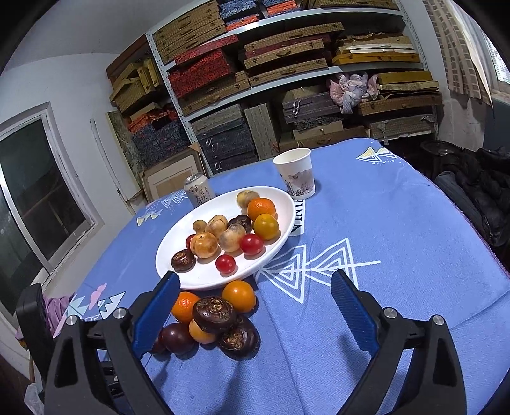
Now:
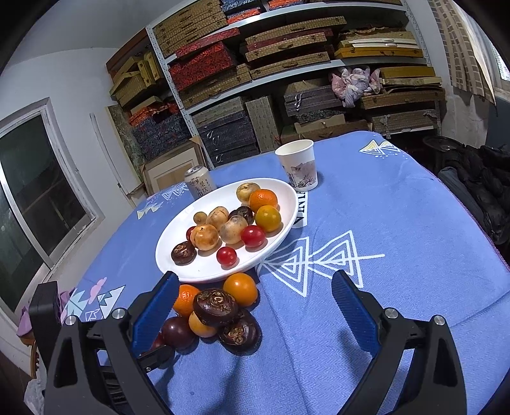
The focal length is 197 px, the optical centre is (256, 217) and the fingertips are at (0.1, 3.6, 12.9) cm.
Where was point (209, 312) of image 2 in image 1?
[208, 319]
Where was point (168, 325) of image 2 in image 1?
[168, 331]
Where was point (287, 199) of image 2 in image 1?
[285, 208]
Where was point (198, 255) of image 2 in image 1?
[197, 262]
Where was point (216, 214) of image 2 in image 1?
[215, 222]
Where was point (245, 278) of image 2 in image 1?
[244, 285]
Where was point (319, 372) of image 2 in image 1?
[316, 376]
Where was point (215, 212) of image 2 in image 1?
[214, 220]
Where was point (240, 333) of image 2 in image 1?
[239, 339]
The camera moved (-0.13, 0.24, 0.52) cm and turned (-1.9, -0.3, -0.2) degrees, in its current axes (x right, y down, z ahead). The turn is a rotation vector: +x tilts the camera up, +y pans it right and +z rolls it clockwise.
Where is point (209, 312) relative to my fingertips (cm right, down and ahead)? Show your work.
Same point in image 1: (208, 319)
Lens distortion: too large to triangulate
Estimated depth ≈ 16.0 cm
Right of the camera ≈ -4.3 cm
Down from the camera ≈ 8.5 cm
Offset = (right, down, depth) - fingertips = (-4.3, 8.5, 16.0) - (0.1, 3.6, 12.9) = (-4.4, 4.9, 3.1) cm
Between the fingers? no
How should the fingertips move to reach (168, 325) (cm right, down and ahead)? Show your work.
Same point in image 1: (168, 331)
Lens distortion: too large to triangulate
Estimated depth ≈ 17.4 cm
Right of the camera ≈ -9.5 cm
Down from the camera ≈ 11.6 cm
Offset = (right, down, depth) - fingertips = (-9.5, 11.6, 17.4) - (0.1, 3.6, 12.9) = (-9.6, 8.0, 4.5) cm
Between the fingers? no
